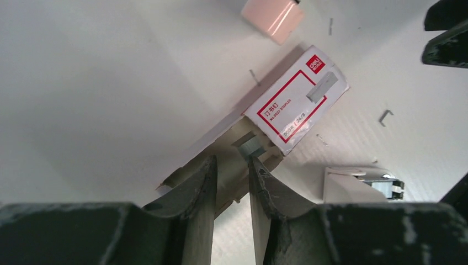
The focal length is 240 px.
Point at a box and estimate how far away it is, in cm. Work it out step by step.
Position in the image: (286, 110)
Opposite edges: (278, 78), (319, 118)
Apparent size = √((319 − 278)² + (118 − 78)²) = 57 px
Actual size ≈ 3.7 cm
Depth = focal length × actual size / apparent size = 240 × 3.7 / 57 = 15.6 cm
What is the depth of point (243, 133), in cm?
15.5
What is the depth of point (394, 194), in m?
0.171
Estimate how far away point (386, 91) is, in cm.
18.8
